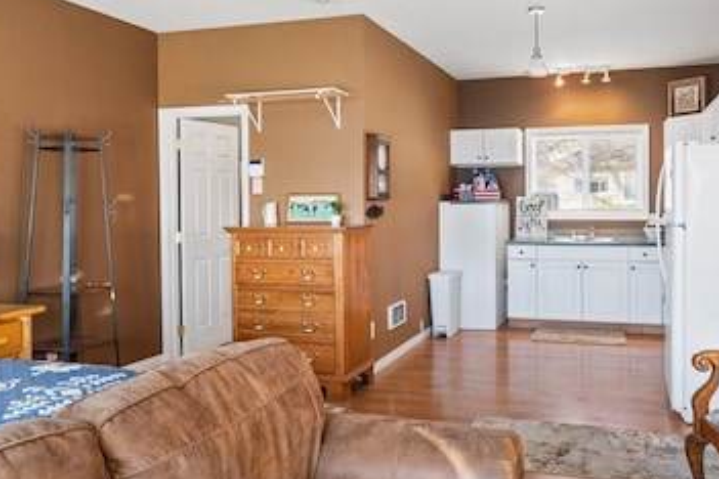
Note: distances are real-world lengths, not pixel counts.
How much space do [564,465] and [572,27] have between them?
10.5 feet

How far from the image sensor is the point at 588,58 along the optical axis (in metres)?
5.24

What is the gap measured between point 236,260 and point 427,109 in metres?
2.40

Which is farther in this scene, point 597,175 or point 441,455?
point 597,175

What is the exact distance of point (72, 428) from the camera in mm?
1272

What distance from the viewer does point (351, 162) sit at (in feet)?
14.1

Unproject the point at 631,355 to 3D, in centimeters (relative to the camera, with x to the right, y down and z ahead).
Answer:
(227, 97, 468)

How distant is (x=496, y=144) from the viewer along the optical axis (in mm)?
6069

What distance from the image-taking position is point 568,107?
19.8ft

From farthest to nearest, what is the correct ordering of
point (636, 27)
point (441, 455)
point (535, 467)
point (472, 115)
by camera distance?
point (472, 115) → point (636, 27) → point (535, 467) → point (441, 455)

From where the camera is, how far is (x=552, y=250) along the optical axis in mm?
5689

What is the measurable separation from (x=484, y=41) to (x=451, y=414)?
3.05 meters

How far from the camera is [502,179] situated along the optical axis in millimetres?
6373

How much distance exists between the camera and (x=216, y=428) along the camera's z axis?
4.87 feet

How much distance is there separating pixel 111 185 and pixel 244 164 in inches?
36.2

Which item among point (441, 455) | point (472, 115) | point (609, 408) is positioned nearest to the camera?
point (441, 455)

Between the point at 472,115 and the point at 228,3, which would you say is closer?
the point at 228,3

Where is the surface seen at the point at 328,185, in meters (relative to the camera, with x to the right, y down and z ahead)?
(-0.19, -0.40, 4.39)

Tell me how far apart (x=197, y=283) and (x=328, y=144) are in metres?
1.71

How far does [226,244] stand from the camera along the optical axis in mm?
5500

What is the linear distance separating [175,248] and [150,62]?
1457 millimetres

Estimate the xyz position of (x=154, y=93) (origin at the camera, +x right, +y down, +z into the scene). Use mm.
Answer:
(-1544, -1156, 4920)
